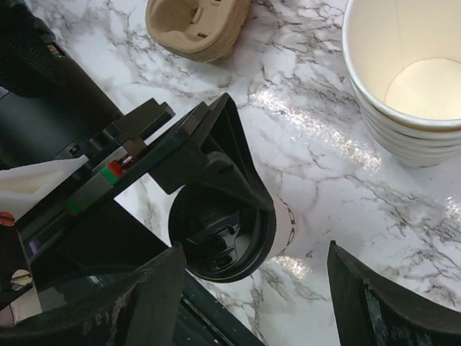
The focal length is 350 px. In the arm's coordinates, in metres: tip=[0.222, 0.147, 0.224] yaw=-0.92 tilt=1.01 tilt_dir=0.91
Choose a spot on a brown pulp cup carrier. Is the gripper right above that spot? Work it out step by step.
Brown pulp cup carrier: at (198, 27)
Where the gripper would land: (344, 244)
Error right in the image ~ -0.153 m
Error up in the image ~ 0.248 m
Image right, in the arm's axes = (cos(yaw), sin(yaw)) = (cos(-0.92), sin(-0.92)) = (0.606, -0.796)
Image up, in the arm's axes = (-sin(yaw), cos(yaw)) = (0.796, 0.606)
Move = error right * image right + error up * image up = -0.153 * (0.606, -0.796) + 0.248 * (0.796, 0.606) = (0.105, 0.272) m
New position = tip + move = (0.222, 0.147) + (0.105, 0.272) = (0.327, 0.419) m
Length of the move = sqrt(0.105**2 + 0.272**2) = 0.292 m
Lined up (within 0.02 m)? 0.292 >= 0.02, so no
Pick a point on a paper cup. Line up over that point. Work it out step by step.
Paper cup: at (442, 62)
Where the gripper would land: (344, 244)
Error right in the image ~ 0.088 m
Error up in the image ~ 0.123 m
Image right, in the arm's axes = (cos(yaw), sin(yaw)) = (cos(-0.92), sin(-0.92)) = (0.606, -0.796)
Image up, in the arm's axes = (-sin(yaw), cos(yaw)) = (0.796, 0.606)
Move = error right * image right + error up * image up = 0.088 * (0.606, -0.796) + 0.123 * (0.796, 0.606) = (0.151, 0.004) m
New position = tip + move = (0.222, 0.147) + (0.151, 0.004) = (0.373, 0.151) m
Length of the move = sqrt(0.151**2 + 0.004**2) = 0.151 m
Lined up before moving (within 0.02 m)? 0.151 >= 0.02, so no
